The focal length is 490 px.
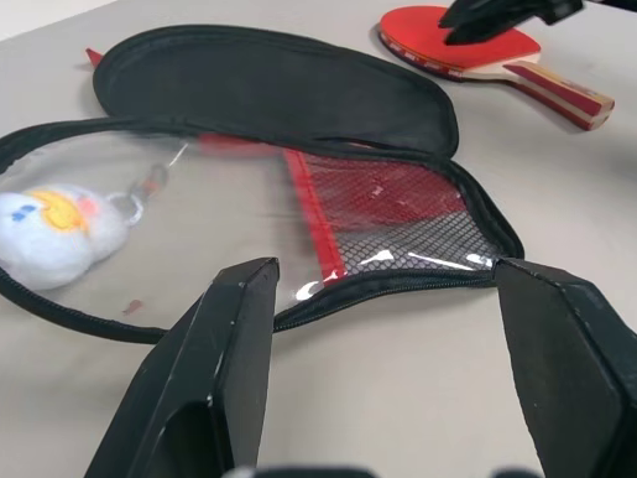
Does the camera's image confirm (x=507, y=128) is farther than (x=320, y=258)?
Yes

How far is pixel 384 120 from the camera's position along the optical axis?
14.51 inches

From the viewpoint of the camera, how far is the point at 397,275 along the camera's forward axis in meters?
0.244

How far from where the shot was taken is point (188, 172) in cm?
30.1

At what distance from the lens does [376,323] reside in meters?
0.239

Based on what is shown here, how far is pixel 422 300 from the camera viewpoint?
0.835ft

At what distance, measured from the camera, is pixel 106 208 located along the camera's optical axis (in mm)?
245

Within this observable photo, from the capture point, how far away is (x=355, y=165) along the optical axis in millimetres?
320

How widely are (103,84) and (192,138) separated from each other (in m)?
0.089

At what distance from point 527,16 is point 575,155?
11.5 centimetres

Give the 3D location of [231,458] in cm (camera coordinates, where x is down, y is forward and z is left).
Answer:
(2.9, 6.6, 1.2)

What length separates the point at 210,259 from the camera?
256mm

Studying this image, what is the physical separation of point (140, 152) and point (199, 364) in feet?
0.890

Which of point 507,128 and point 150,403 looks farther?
point 507,128

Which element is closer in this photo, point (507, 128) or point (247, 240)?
point (247, 240)

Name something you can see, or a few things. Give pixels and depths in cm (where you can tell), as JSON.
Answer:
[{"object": "white-yellow fluffy charm", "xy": [37, 219], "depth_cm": 21.3}, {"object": "red mesh pocket", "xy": [379, 199]}]

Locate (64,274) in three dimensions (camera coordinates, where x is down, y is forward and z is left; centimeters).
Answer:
(1.6, 22.2, 11.2)

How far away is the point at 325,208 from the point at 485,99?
232mm
